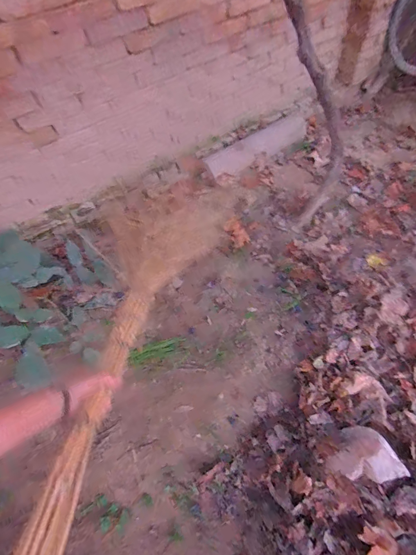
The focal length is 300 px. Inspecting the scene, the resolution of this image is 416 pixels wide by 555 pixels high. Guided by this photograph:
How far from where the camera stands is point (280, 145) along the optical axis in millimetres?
1674

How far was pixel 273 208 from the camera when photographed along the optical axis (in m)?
1.456

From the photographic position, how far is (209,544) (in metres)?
0.850

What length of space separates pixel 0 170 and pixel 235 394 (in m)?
1.259

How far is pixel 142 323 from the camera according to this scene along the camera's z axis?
3.988ft

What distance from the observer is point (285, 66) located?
5.327 feet

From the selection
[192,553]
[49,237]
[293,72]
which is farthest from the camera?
[293,72]

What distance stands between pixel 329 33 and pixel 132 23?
1.208 m

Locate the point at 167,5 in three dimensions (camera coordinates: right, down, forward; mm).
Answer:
(-157, -1051, 1149)

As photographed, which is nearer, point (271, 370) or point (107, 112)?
point (271, 370)

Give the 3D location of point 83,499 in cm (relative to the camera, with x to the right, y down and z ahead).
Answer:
(-36.7, 65.4, 87.7)

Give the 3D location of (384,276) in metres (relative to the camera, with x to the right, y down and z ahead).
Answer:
(0.686, -0.004, 1.157)

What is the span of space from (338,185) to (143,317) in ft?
3.913

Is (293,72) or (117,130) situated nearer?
(117,130)

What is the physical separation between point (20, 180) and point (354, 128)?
1.824 m

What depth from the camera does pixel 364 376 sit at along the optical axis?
37.39 inches

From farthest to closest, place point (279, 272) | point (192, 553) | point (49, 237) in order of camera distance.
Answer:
point (49, 237)
point (279, 272)
point (192, 553)

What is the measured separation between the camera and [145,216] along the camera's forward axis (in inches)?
54.83

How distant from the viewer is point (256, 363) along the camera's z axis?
1.060m

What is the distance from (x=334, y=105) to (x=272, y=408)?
6.664ft

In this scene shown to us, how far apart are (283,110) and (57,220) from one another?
55.51 inches

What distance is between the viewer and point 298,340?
1074 millimetres
